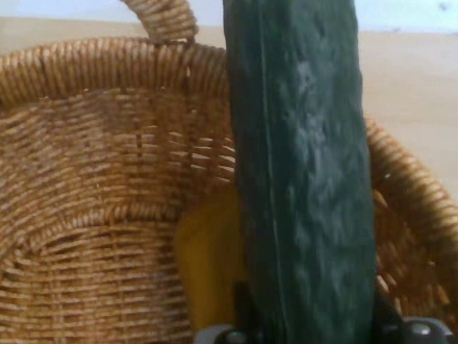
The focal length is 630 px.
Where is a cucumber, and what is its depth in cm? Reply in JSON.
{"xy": [300, 170], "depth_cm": 14.1}
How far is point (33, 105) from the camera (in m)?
0.24
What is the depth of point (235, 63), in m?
0.15
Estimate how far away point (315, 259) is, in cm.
14.1
